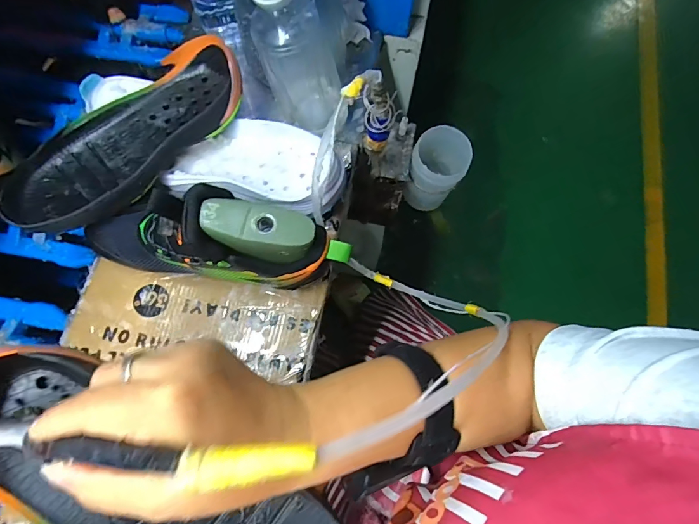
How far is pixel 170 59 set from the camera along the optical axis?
15.77 inches

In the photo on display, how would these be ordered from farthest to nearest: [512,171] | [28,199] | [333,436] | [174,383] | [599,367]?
[512,171], [28,199], [599,367], [333,436], [174,383]

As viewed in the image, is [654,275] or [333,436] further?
[654,275]

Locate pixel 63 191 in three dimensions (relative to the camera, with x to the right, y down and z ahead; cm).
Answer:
(-26.3, -6.5, 36.7)

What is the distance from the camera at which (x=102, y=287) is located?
1.309 feet

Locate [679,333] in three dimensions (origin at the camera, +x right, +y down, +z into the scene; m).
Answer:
(0.195, 0.043, 0.228)

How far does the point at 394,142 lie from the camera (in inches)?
20.76

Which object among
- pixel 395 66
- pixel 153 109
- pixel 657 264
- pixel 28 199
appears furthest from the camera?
pixel 657 264

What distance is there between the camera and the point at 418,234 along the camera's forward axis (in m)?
1.287

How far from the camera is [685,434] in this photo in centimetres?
16.3

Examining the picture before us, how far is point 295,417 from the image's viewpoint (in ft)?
0.662

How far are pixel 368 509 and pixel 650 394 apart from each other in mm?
248

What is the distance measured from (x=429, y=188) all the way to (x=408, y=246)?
78.4 centimetres

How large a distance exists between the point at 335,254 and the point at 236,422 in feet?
0.557

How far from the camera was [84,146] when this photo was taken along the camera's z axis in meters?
0.386

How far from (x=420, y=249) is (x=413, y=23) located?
0.844 metres

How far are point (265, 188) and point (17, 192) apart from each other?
0.697 ft

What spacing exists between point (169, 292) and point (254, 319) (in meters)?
0.091

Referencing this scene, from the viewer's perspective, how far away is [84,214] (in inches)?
13.47

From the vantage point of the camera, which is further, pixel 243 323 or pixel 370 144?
pixel 370 144

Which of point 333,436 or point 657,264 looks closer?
point 333,436

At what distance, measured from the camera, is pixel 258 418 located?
187 mm

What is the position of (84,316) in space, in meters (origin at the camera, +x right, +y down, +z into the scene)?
(-0.261, 0.054, 0.391)
